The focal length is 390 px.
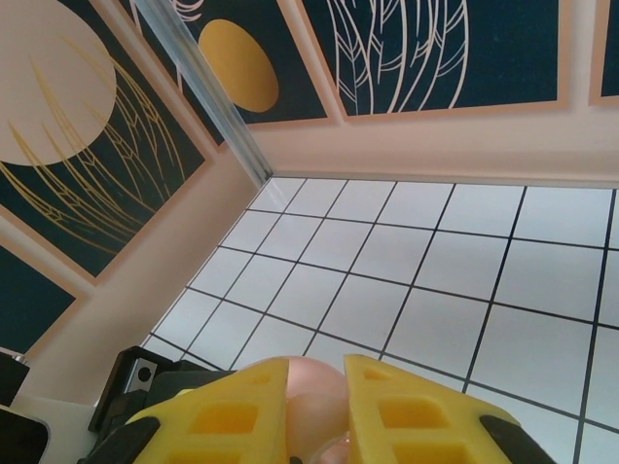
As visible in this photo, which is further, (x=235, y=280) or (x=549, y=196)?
(x=235, y=280)

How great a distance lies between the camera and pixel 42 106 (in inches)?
22.23

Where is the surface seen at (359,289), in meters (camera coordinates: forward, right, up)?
(0.543, 0.071, -0.081)

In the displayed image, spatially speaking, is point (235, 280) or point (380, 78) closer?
point (380, 78)

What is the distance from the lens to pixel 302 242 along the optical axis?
66.0 cm

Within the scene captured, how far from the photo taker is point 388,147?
0.67 m

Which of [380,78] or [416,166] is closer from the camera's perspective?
[380,78]

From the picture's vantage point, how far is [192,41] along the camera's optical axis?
0.70 m

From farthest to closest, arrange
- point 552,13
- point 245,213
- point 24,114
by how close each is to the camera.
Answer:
point 245,213 → point 24,114 → point 552,13

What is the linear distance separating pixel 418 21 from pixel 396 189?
0.26 metres

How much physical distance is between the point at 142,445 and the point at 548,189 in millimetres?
592

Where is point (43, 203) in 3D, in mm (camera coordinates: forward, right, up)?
(579, -405, 43)

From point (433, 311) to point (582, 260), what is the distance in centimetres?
17.7

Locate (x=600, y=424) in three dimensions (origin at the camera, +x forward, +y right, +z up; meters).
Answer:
(0.333, 0.255, -0.169)

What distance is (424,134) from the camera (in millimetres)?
607

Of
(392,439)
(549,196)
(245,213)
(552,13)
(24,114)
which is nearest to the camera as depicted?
(392,439)

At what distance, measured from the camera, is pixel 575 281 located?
42.4 centimetres

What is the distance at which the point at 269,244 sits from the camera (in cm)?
69.3

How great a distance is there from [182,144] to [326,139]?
281mm

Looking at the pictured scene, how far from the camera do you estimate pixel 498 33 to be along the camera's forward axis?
0.45 m

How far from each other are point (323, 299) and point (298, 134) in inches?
14.03

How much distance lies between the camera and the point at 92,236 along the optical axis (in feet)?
2.10

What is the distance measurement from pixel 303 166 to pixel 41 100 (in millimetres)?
469
